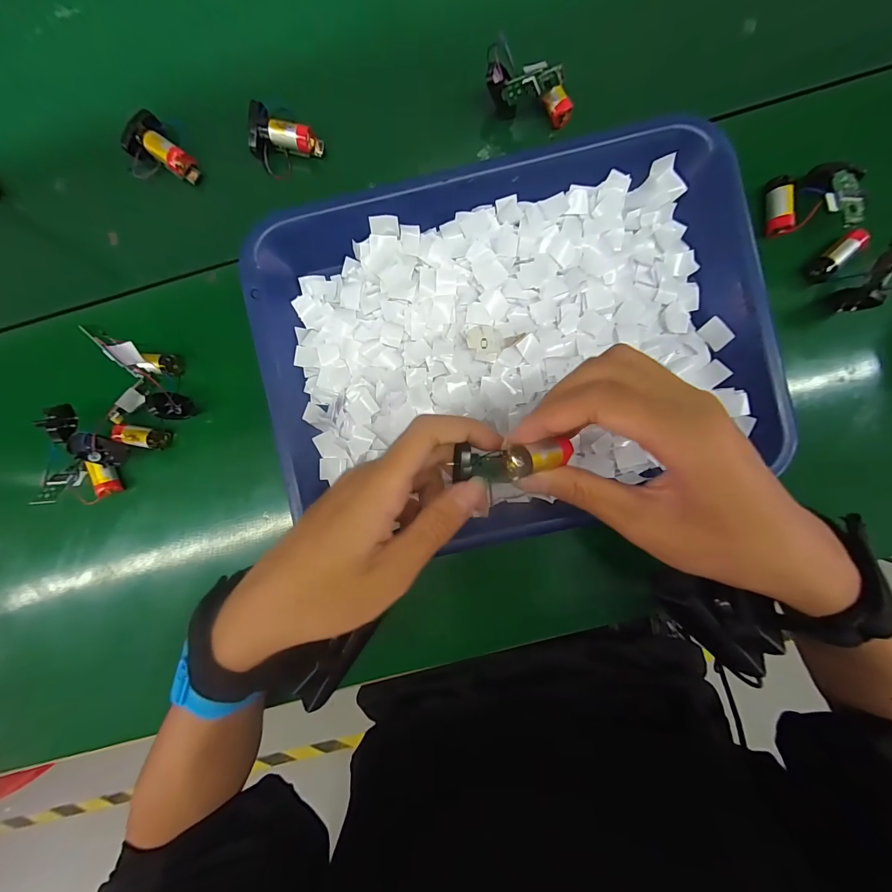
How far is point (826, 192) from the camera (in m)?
0.244
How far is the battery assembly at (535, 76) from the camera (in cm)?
26.3
